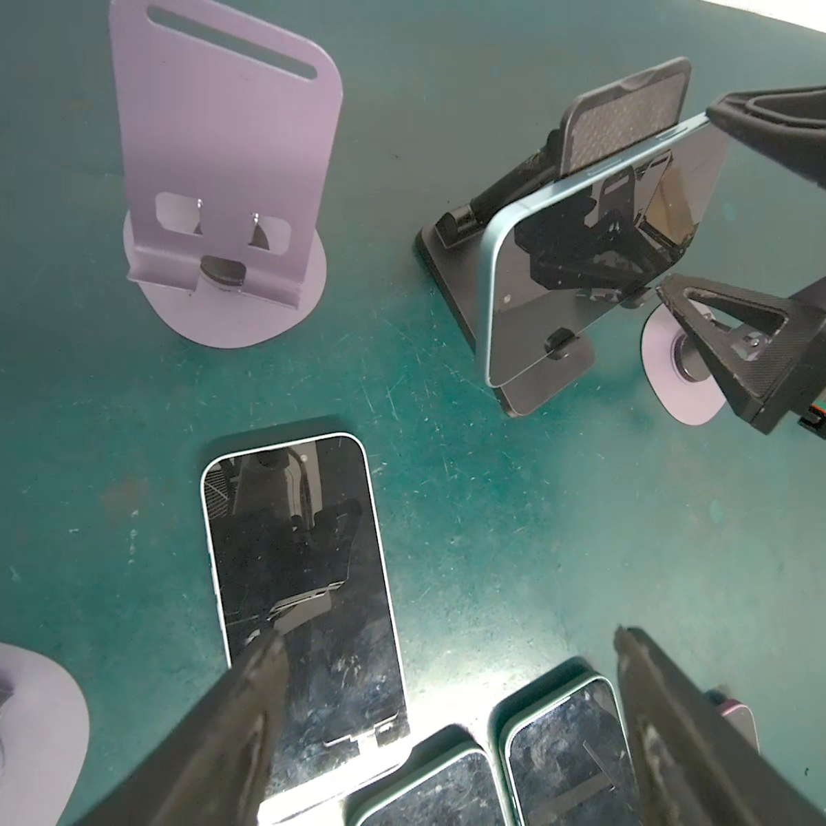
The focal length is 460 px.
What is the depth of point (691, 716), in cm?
7.0
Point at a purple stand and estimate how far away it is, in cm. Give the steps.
Location: (230, 124)
Endpoints: (125, 176), (327, 163)
Size in pixels = sqrt((327 - 125)^2 + (176 - 163)^2) = 202 px
True size: about 6.2 cm
Distance from the camera = focal length * true size / size in pixels = 460 * 6.2 / 202 = 14.1 cm
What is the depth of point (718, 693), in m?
0.299
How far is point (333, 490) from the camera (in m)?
0.218
